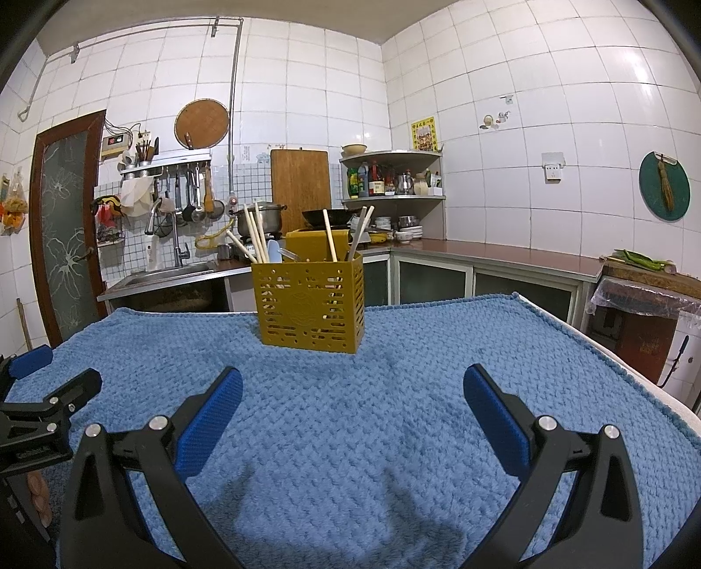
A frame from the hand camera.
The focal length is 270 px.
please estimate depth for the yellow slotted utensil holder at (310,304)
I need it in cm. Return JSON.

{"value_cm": 37.0}

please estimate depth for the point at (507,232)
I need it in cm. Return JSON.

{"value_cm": 145.9}

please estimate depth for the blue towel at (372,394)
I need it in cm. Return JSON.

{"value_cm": 27.7}

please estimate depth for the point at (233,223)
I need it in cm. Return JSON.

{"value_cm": 155.4}

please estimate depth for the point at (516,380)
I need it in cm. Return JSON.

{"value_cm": 26.6}

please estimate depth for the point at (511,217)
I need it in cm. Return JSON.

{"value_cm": 141.1}

